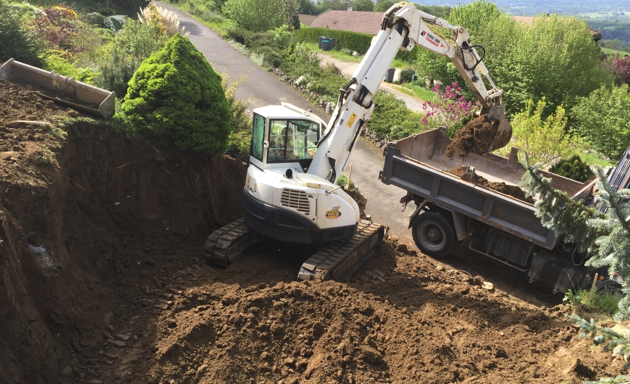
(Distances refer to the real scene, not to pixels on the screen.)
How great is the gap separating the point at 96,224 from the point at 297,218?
3127mm

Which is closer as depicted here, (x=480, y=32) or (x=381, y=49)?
(x=381, y=49)

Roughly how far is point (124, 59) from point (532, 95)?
51.1 ft

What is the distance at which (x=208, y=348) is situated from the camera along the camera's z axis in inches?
223

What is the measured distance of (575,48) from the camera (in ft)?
61.4

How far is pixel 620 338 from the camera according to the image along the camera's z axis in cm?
346

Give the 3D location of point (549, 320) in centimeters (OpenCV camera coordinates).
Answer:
(334, 183, 675)

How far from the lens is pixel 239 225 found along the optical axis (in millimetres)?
8063

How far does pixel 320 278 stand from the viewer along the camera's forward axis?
690 cm

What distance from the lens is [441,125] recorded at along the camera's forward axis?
13579 millimetres

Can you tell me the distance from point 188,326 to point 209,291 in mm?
984

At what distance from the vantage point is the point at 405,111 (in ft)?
50.9

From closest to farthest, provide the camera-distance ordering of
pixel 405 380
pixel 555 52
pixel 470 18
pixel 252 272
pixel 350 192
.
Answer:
pixel 405 380 < pixel 252 272 < pixel 350 192 < pixel 555 52 < pixel 470 18

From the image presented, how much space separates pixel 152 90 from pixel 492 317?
664cm

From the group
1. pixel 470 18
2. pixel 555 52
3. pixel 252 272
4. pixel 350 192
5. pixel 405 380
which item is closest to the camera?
pixel 405 380

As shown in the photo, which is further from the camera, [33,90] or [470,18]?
[470,18]

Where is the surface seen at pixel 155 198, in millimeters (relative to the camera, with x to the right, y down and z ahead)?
(-2796, 118, 8347)

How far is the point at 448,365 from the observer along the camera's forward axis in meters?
5.76

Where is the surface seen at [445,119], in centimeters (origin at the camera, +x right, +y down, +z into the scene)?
(380, -210, 1380)

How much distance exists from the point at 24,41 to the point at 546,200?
1098cm

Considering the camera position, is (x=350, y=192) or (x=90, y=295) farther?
(x=350, y=192)

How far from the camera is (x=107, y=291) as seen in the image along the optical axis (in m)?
6.48

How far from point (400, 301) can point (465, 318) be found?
0.97 meters
